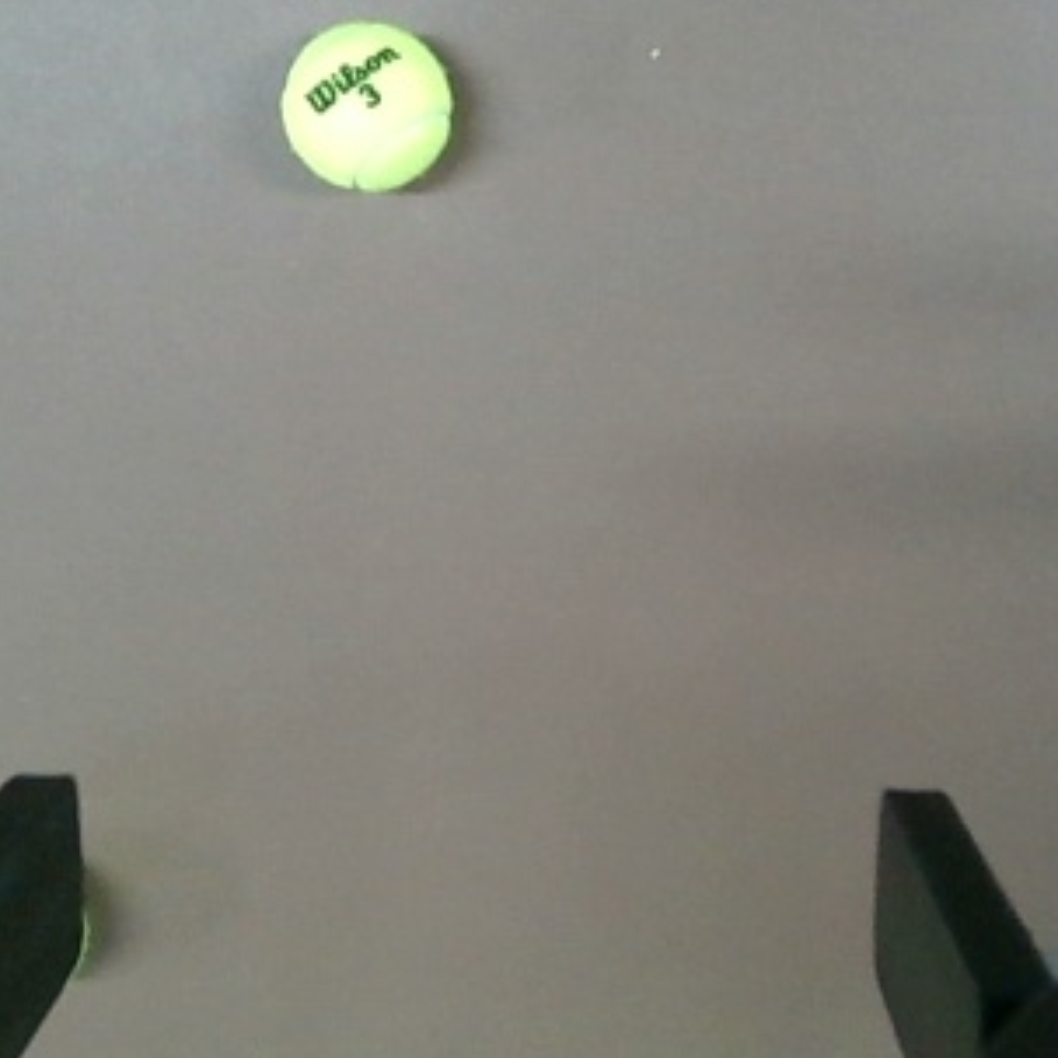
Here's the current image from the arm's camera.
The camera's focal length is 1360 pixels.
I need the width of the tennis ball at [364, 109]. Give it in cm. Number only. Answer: 7.2
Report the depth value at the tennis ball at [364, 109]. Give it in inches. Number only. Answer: 21.1
